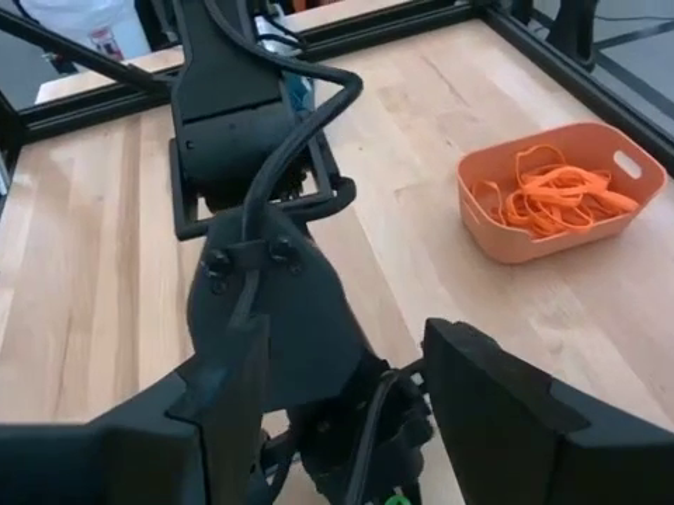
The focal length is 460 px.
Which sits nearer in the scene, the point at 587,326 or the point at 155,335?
the point at 587,326

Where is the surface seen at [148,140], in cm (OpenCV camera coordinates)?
(-26.1, -15.4, 61.6)

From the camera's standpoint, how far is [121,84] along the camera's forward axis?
0.680 metres

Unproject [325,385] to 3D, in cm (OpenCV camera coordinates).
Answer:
(-0.5, 5.0, 17.1)

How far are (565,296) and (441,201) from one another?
149 millimetres

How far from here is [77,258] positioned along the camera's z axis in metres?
0.487

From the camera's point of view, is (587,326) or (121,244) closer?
(587,326)

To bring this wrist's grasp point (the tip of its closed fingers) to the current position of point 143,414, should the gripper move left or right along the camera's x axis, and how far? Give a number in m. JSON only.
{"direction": "left", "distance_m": 0.029}

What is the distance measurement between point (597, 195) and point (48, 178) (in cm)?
64.2

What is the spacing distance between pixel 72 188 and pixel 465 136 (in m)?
0.495

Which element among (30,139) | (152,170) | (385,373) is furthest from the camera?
(30,139)

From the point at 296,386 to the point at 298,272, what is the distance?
0.142ft

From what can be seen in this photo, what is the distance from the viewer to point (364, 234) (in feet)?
1.509

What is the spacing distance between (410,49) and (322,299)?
610 millimetres

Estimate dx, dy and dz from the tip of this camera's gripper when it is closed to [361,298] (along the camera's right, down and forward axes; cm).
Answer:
(1.8, 2.2, 30.3)

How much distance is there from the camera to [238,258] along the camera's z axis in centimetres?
16.1

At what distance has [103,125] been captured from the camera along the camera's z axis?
659 millimetres

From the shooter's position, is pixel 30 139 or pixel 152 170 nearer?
pixel 152 170

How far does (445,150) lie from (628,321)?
25.3 cm

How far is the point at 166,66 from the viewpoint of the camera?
733mm

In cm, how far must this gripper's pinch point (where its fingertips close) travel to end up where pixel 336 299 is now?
5.7

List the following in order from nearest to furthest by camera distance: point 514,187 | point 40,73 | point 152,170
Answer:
point 514,187, point 152,170, point 40,73

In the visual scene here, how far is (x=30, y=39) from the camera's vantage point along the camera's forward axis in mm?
571

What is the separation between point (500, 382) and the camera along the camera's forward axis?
0.075 m

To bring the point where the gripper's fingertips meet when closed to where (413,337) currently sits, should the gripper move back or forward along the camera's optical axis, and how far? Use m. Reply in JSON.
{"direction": "forward", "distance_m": 0.273}

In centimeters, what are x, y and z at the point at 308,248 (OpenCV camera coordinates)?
(-1.1, -0.1, 16.4)

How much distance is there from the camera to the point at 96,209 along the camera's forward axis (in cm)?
53.5
